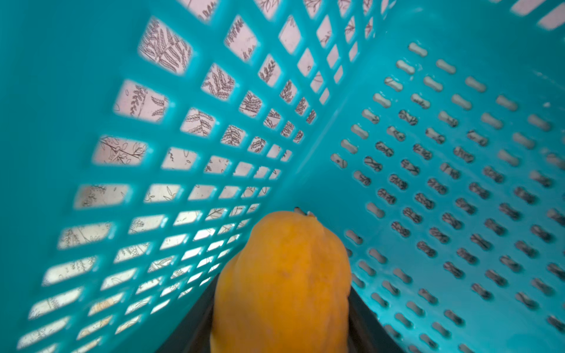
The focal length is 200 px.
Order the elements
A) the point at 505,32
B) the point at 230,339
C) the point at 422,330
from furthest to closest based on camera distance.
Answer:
the point at 422,330
the point at 505,32
the point at 230,339

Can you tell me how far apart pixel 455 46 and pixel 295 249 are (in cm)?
11.5

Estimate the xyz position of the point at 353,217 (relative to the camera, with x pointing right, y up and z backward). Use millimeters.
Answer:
(41, -24, -111)

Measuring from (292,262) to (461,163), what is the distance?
0.312ft

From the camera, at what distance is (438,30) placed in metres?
0.094

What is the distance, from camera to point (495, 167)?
0.307 feet

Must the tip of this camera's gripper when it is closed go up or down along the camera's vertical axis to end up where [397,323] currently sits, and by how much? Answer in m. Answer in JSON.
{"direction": "down", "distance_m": 0.028}

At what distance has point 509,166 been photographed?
92 millimetres

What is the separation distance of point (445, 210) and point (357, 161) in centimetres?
4.8

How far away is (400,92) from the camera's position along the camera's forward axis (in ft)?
0.331

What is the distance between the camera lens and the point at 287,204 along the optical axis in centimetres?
11.9

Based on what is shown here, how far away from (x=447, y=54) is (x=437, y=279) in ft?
0.347

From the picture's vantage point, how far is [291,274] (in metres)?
0.066

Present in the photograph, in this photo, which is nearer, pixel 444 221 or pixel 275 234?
pixel 275 234

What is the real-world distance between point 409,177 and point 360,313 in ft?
0.223

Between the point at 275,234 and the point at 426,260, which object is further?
the point at 426,260

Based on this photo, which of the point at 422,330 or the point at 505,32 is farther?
the point at 422,330

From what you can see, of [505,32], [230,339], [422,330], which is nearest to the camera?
[230,339]

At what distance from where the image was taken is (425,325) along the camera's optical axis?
106mm

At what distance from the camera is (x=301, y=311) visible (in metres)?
0.061

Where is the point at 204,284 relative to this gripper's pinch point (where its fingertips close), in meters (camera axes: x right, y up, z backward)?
(-0.043, -0.011, -0.022)

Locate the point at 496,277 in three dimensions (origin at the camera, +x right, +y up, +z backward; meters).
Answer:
(0.108, -0.049, -0.098)

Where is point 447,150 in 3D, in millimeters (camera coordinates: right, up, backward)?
(83, 10, -98)

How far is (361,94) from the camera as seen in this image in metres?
0.105

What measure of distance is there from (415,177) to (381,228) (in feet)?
0.099

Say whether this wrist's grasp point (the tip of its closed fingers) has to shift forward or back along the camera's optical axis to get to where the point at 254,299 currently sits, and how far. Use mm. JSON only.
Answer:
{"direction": "back", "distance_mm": 32}

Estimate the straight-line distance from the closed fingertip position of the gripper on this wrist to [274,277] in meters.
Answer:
0.034
